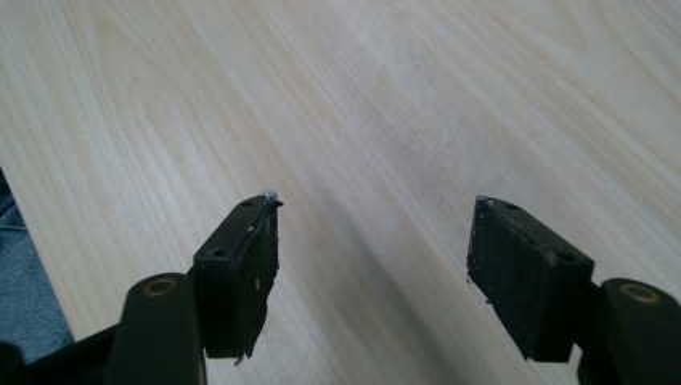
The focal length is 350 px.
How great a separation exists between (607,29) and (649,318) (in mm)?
143

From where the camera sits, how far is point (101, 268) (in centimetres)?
14.3

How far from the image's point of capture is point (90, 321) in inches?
5.46

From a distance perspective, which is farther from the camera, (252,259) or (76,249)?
(76,249)

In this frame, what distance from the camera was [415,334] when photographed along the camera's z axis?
12.8cm

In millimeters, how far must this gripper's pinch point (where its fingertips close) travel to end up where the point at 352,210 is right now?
27

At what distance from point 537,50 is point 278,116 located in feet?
0.374

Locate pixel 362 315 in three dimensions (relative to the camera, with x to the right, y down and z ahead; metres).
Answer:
(0.008, 0.046, 0.131)

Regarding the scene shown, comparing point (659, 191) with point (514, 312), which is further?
point (659, 191)

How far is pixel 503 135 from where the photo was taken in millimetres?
141

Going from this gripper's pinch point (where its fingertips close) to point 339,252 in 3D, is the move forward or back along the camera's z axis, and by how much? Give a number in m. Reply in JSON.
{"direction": "forward", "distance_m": 0.024}

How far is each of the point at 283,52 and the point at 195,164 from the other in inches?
2.51

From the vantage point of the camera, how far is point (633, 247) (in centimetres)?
12.9

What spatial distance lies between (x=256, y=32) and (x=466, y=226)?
0.415ft

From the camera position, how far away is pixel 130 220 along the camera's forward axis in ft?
0.480

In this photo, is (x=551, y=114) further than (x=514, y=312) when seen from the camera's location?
Yes

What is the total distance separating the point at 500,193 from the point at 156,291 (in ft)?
0.399

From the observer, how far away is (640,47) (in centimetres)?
14.5

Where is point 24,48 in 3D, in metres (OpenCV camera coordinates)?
(-0.154, -0.070, 0.170)

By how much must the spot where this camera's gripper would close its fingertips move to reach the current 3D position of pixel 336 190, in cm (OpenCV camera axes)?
(-1.0, -0.7, 2.9)

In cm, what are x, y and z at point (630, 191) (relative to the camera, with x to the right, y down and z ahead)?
(11.2, 0.0, 13.3)

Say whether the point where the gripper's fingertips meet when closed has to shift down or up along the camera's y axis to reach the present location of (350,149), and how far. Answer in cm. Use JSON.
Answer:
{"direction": "up", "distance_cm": 2.4}

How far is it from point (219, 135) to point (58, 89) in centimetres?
8.5

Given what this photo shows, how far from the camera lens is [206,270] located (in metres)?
0.067

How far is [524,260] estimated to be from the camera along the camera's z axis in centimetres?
7.4
